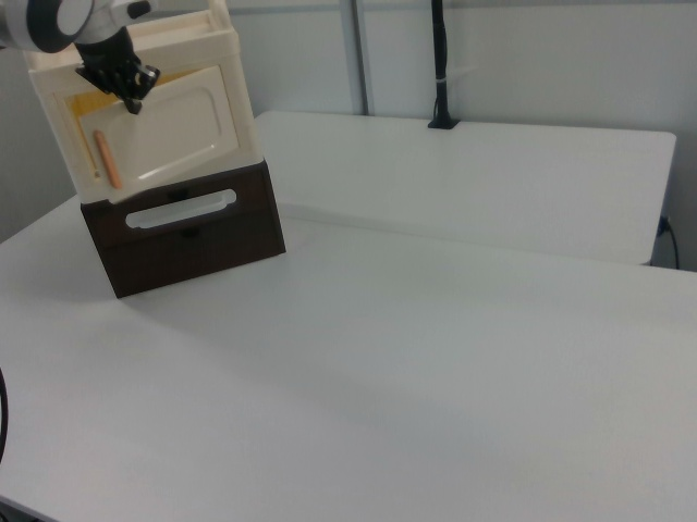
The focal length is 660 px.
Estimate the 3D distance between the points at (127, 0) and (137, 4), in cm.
1.4
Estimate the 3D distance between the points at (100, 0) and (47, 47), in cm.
11.6
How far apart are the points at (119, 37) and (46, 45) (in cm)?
15.8
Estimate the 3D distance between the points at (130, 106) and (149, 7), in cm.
19.0
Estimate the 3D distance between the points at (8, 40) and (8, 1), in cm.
5.0
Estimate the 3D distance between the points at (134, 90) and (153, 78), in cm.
5.8
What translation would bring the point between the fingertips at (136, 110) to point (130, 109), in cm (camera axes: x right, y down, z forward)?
-0.5, 0.2, -1.8
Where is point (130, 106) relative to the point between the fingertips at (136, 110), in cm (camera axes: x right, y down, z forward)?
-0.2, -0.1, -2.6
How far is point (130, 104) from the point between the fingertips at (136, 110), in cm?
2.9
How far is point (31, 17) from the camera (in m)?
0.732
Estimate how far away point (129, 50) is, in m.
0.934
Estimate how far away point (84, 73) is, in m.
0.989
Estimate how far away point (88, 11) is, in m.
0.794
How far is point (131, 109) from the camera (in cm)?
104.5
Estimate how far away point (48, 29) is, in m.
0.749
